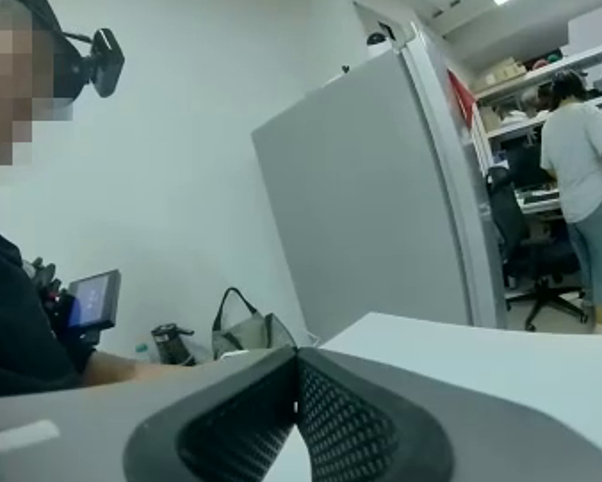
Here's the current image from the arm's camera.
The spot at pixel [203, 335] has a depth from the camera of 73 cm.
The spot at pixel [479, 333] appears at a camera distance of 26 cm.
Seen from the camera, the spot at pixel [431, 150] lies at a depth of 46 cm.
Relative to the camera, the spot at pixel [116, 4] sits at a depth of 60 cm.
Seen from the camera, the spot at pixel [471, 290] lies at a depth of 48 cm.
